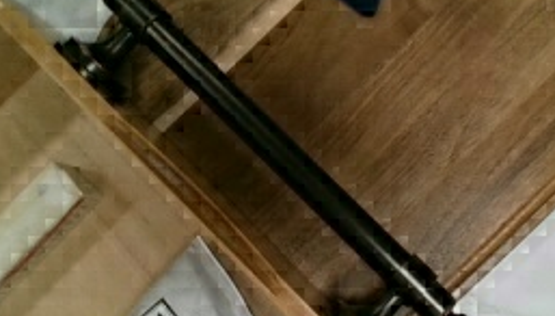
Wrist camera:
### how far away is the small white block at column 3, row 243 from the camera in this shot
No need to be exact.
425 mm

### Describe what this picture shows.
A close, tilted view shows a dark bar-shaped handle running diagonally over brown wooden surfaces, with lighter wood on the left and white material near the edges.

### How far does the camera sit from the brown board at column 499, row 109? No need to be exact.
440 mm

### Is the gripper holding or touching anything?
No gripper can be clearly made out in the picture, so I can't tell whether it is holding or touching anything.

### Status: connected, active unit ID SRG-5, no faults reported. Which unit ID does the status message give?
The status message gives the unit ID SRG-5.

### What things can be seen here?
In view are a black bar with dark mounts, brown and light wooden panels, a pale block-like piece, some white material and a bit of something dark blue.

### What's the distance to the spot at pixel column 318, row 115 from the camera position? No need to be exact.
460 mm

